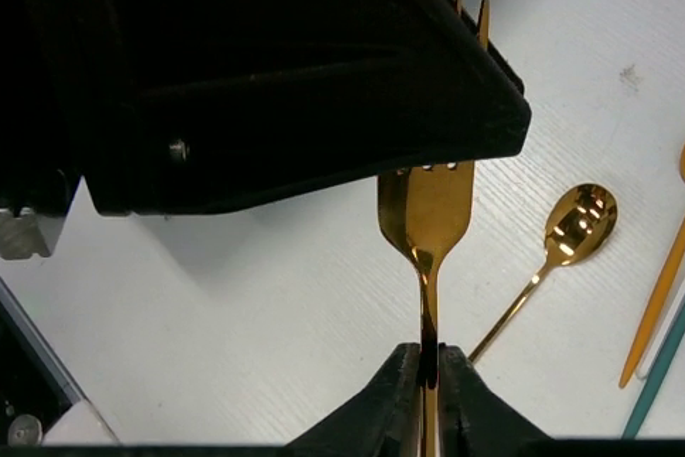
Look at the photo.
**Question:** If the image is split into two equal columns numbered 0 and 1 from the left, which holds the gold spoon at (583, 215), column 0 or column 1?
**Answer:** column 1

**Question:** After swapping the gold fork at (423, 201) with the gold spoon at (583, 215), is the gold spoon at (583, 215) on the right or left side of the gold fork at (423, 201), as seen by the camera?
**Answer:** left

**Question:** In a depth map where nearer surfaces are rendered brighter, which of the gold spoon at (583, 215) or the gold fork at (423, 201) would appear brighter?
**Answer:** the gold fork

